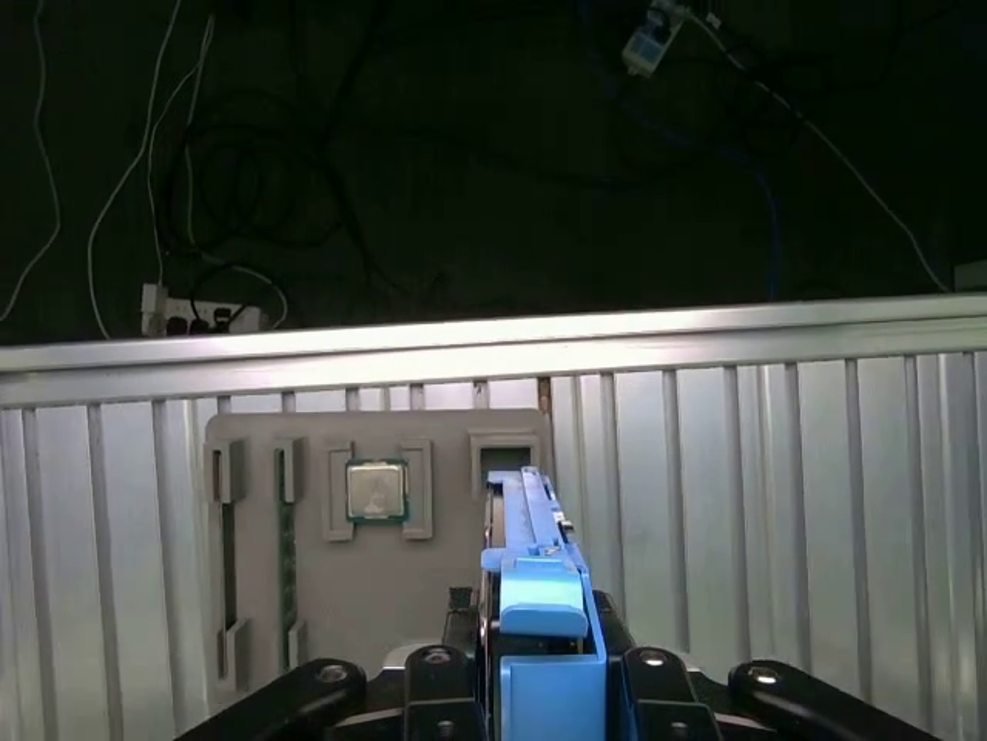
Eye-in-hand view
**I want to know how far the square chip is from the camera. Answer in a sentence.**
The depth of the square chip is 36 centimetres.

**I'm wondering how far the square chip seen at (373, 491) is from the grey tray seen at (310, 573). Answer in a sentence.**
The 3D distance between the grey tray and the square chip comes to 7 centimetres.

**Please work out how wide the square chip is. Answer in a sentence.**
A gripper closing on the square chip needs an opening of about 4 centimetres.

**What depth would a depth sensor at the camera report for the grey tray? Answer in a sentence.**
From the viewpoint of this photo, the grey tray is 37 centimetres away.

